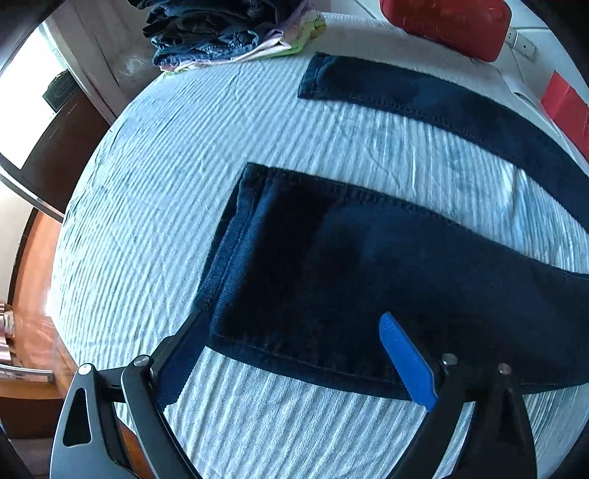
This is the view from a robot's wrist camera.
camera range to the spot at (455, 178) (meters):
0.142
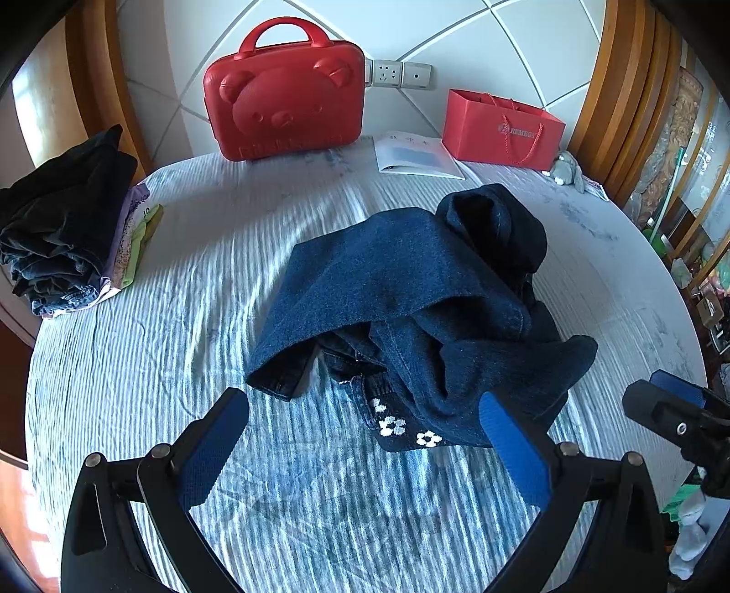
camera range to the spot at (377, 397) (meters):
0.228
